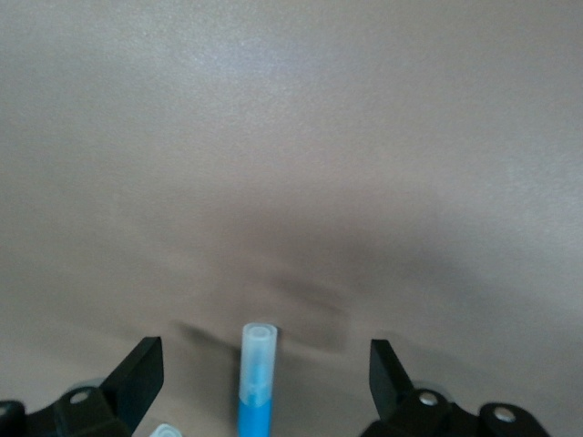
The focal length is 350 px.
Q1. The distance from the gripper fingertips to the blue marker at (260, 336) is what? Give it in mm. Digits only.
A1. 8

